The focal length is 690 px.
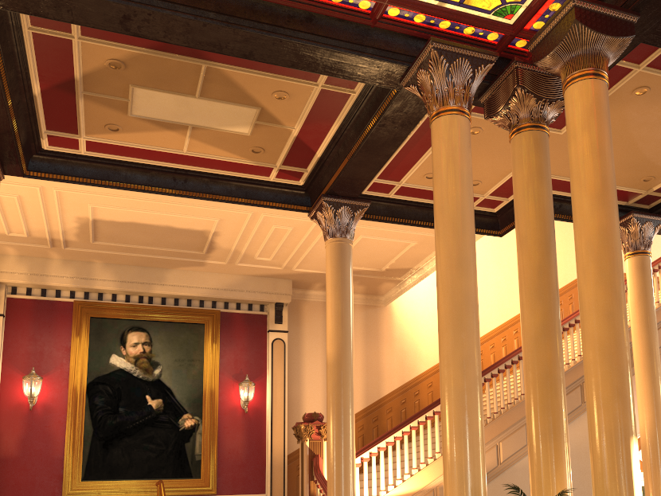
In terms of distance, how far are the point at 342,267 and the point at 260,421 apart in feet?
16.8

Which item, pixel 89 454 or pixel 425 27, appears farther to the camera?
pixel 89 454

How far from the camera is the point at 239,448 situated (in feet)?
41.3

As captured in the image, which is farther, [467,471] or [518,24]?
[518,24]

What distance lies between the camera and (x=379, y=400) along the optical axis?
14.0m

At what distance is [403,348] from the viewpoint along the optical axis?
1454cm

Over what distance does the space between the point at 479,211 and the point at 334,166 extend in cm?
271

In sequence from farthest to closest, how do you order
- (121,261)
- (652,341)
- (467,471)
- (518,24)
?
(121,261) → (652,341) → (518,24) → (467,471)

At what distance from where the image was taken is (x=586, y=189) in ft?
17.9

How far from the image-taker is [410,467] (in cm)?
1087

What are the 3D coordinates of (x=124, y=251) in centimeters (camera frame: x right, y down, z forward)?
(-344, 9, 1213)

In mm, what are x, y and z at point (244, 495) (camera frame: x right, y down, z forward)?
(-1538, 4508, 12298)

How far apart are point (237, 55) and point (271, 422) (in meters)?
7.98

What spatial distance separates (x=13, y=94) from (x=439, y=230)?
14.4ft

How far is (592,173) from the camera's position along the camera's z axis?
547 centimetres

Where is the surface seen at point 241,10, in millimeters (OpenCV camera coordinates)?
(-733, -1892, 6192)

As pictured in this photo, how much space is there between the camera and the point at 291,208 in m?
9.57

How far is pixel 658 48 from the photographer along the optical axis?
22.4 feet

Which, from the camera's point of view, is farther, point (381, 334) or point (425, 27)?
point (381, 334)

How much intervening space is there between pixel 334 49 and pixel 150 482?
337 inches

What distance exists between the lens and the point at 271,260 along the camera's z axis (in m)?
12.6

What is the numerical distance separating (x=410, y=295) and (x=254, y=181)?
21.5 ft

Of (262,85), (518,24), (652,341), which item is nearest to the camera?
(518,24)
